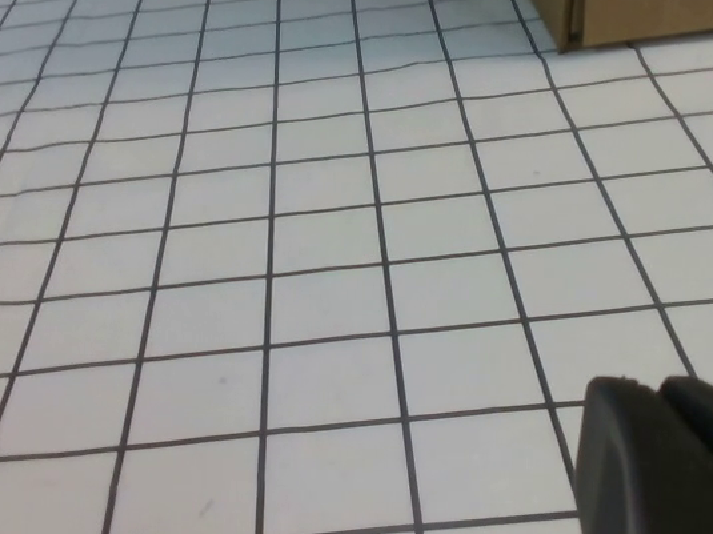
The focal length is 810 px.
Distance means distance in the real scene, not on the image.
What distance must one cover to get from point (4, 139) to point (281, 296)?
203 millimetres

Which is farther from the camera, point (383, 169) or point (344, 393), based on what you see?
point (383, 169)

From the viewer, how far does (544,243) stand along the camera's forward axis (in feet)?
1.046

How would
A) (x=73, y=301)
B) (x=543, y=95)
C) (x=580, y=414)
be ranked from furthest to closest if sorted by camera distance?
(x=543, y=95) > (x=73, y=301) > (x=580, y=414)

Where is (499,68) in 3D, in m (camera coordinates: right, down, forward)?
(0.074, -0.103, 0.421)

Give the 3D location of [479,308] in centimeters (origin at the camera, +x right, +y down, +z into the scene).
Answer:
(4.5, 1.5, 29.6)

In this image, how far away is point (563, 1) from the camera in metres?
0.411

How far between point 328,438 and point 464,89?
21.7 cm

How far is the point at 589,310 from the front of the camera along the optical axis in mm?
290

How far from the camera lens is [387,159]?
1.222ft

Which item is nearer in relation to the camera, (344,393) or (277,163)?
(344,393)

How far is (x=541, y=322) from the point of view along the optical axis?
288 millimetres

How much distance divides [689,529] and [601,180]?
0.282m

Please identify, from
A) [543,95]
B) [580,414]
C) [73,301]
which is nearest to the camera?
[580,414]

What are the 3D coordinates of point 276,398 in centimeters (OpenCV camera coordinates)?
(-2.7, 4.5, 27.5)

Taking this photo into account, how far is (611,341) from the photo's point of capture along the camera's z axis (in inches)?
10.98

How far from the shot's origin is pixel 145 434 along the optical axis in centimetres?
26.9

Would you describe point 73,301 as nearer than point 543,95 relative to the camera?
Yes

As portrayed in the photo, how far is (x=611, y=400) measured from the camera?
10.8 cm

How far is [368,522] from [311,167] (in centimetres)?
18.3

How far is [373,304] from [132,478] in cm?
10.5

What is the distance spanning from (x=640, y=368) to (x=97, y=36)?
1.259 feet

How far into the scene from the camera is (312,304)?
30.7 centimetres
